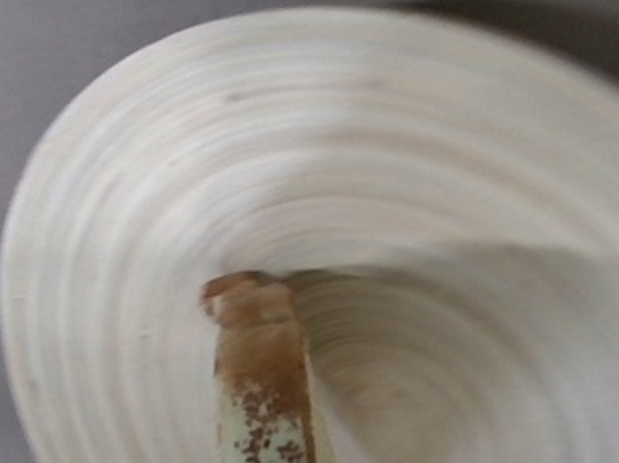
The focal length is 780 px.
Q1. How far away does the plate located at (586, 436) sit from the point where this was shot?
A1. about 20.9 centimeters

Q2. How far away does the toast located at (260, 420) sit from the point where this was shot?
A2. about 14.1 centimeters

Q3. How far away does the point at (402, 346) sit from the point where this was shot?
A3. about 24.2 centimeters

